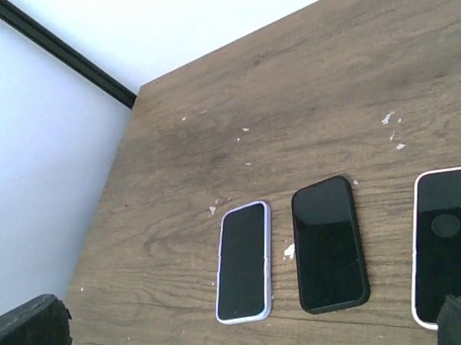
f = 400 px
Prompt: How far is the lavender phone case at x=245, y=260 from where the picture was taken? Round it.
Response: around 19 in

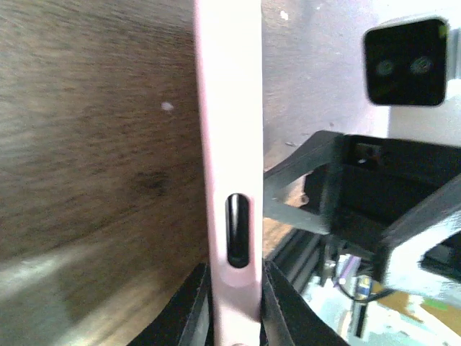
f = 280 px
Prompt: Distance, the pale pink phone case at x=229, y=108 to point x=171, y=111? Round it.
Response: around 2 in

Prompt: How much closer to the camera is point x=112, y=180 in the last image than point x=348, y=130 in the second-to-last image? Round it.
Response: 16 in

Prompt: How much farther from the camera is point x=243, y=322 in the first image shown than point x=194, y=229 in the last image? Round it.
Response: 13 in

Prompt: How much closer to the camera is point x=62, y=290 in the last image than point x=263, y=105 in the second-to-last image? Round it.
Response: 22 in

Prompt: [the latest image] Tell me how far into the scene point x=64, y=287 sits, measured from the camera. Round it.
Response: around 3 in

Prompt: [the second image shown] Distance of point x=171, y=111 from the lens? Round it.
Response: around 4 in

